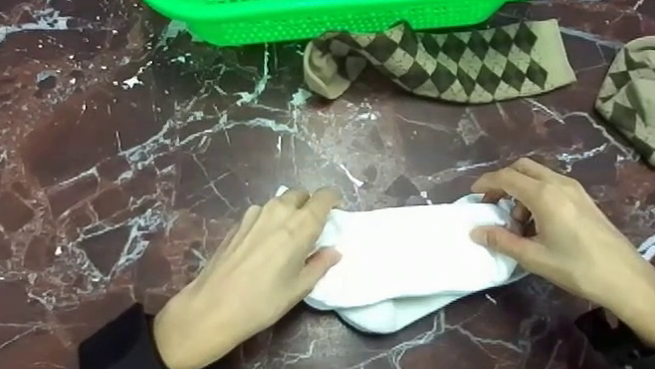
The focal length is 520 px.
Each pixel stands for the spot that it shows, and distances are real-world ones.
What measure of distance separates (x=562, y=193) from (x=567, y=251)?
4.1 centimetres

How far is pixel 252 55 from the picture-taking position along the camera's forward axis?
52.4 centimetres

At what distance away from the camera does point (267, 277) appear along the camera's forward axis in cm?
33.5

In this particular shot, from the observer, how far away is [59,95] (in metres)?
0.50

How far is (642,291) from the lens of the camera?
33.4 cm

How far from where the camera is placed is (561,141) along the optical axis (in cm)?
51.2

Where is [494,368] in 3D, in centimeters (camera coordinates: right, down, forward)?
(14.6, 16.0, 43.7)

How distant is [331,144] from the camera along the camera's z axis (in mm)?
496

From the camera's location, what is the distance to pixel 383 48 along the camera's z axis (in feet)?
1.52

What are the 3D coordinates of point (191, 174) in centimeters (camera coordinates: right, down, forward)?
(-12.2, -0.8, 48.2)

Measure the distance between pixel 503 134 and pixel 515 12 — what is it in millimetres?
143

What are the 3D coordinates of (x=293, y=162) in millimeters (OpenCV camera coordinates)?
(-31, -19, 490)

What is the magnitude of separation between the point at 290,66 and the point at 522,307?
1.033 feet

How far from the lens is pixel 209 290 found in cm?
33.1

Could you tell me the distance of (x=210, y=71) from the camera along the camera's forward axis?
1.691ft

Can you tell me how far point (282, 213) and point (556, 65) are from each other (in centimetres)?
34.1
